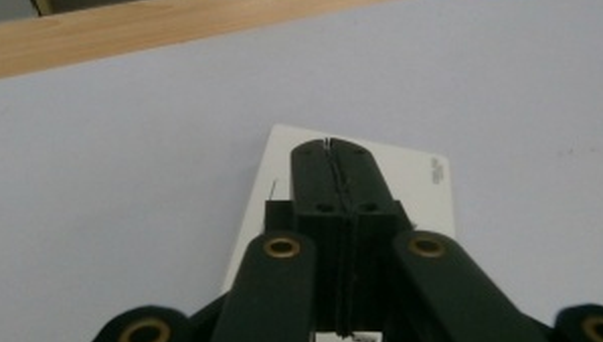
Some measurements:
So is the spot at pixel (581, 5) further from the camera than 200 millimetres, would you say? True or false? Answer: true
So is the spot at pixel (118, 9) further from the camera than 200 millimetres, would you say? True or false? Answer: true
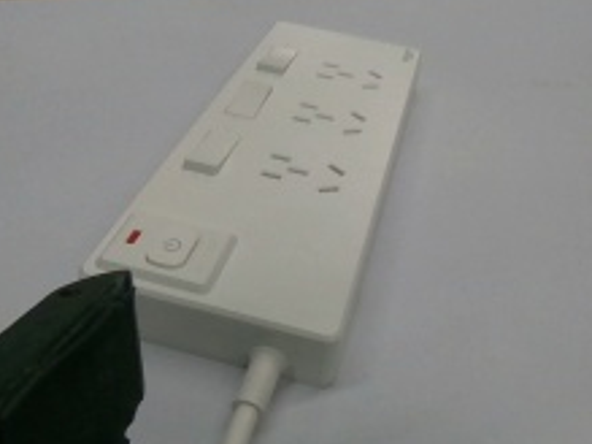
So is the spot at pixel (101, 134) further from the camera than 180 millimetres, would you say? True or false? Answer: true
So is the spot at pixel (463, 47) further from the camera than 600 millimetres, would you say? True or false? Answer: false
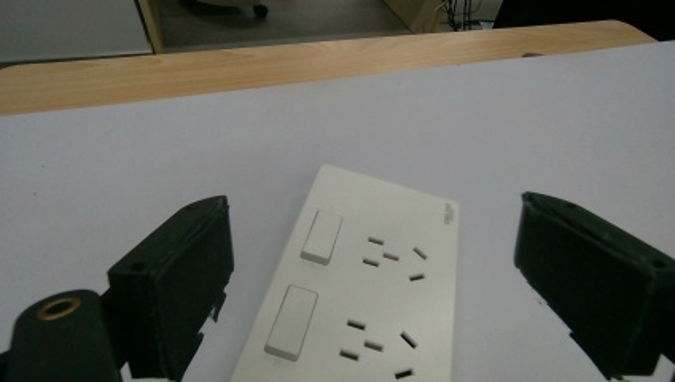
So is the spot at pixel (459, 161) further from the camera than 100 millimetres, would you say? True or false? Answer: true
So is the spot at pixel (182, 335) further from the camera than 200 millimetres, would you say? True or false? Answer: false
